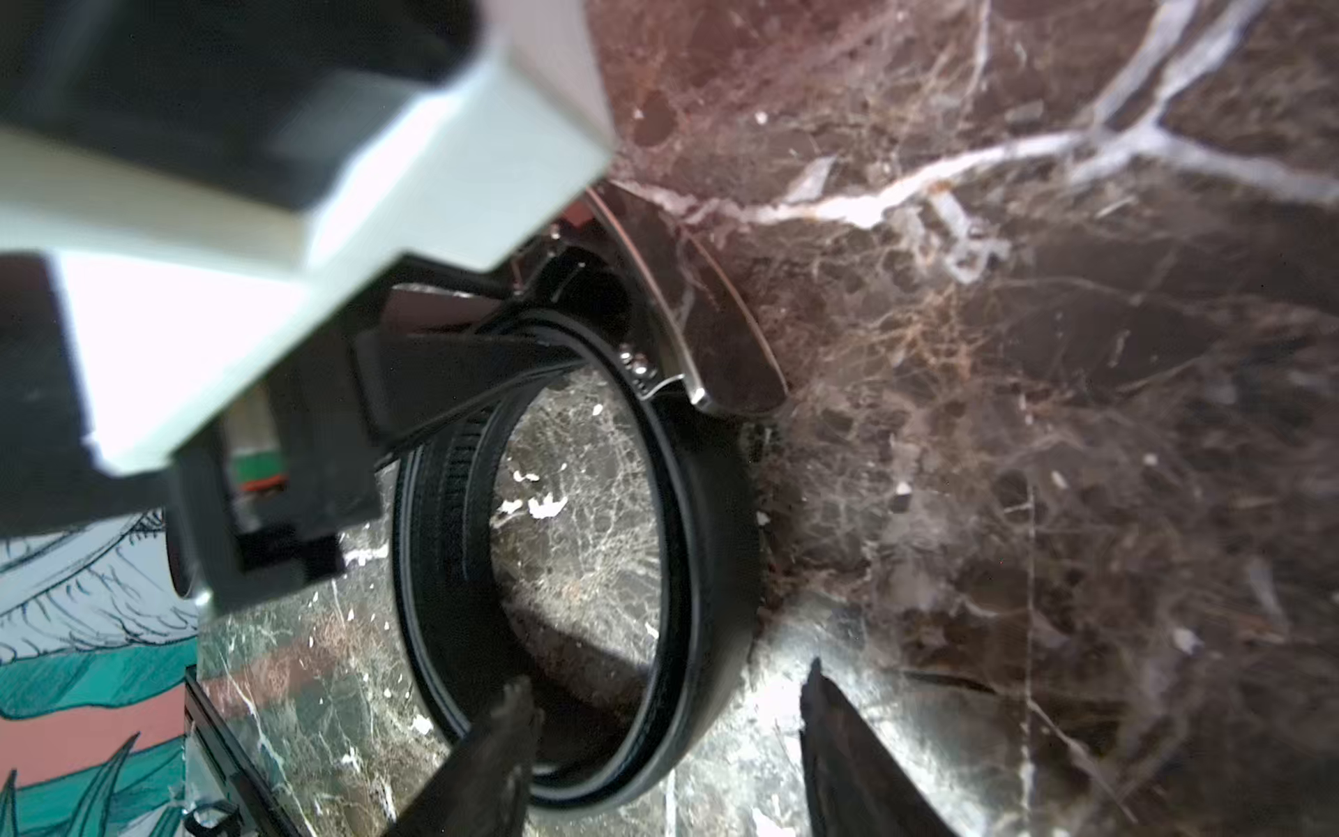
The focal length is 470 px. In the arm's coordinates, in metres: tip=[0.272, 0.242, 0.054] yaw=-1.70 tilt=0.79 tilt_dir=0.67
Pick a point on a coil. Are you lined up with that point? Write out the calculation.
Coil: pixel (724, 551)
Where the gripper would land if lowered straight down: (711, 665)
Offset right in the image ≈ 0.001 m
Offset up in the image ≈ 0.024 m
Image right, in the arm's axes = (cos(yaw), sin(yaw)) = (cos(-1.70), sin(-1.70)) = (-0.129, -0.992)
Image up, in the arm's axes = (-sin(yaw), cos(yaw)) = (0.992, -0.129)
Move = offset right × image right + offset up × image up = 0.001 × (-0.129, -0.992) + 0.024 × (0.992, -0.129) = (0.024, -0.004) m
New position = tip + move = (0.272, 0.242) + (0.024, -0.004) = (0.296, 0.238) m
Distance to move = √(0.024² + (-0.004)²) = 0.024 m
Lined up (within 0.02 m)? 0.024 ≥ 0.02, so no
